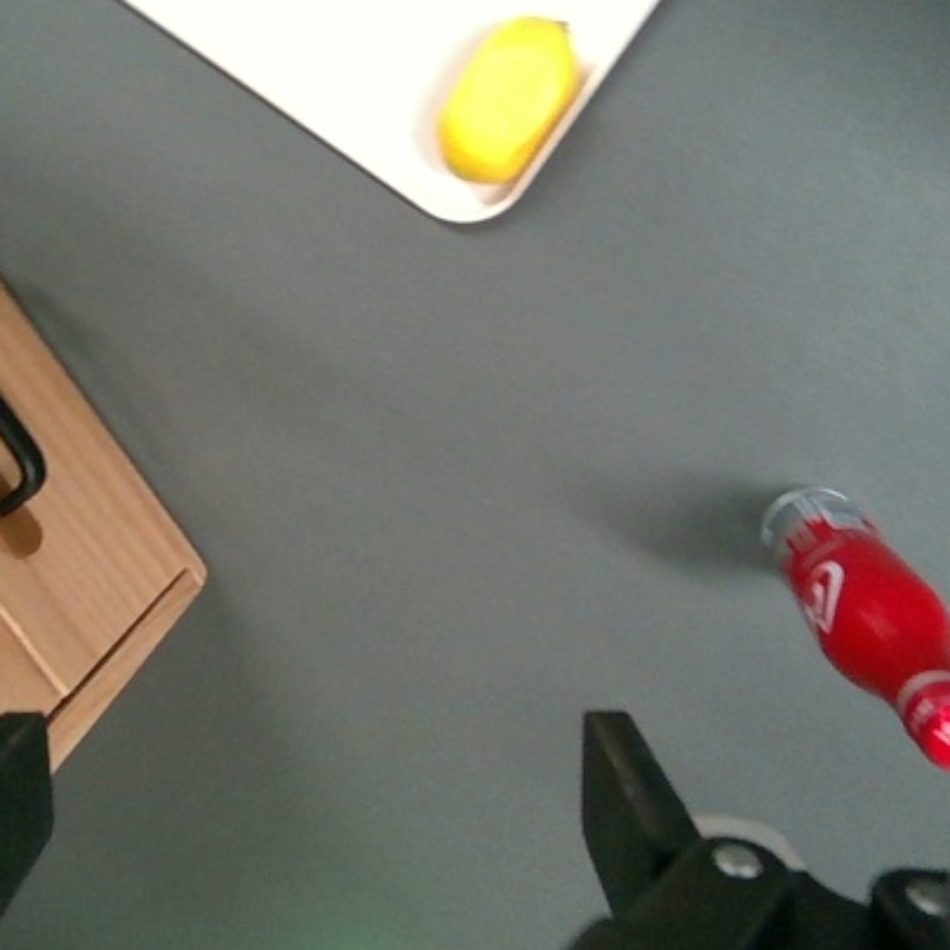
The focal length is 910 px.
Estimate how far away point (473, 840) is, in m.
0.583
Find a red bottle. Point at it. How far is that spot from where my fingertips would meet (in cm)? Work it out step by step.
Where the fingertips would meet: pixel (306, 728), depth ≈ 15.5 cm
Red bottle: pixel (882, 626), depth ≈ 36.6 cm
Forward = object depth − fingertip depth = 36.6 − 15.5 = 21.1 cm
Right of the fingertips ≈ 22.1 cm
Down from the fingertips ≈ 3.2 cm
Total distance = √(forward² + right² + down²) = √(21.1² + 22.1² + 3.2²) = 30.7 cm
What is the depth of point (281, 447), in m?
0.533
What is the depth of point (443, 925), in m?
0.605
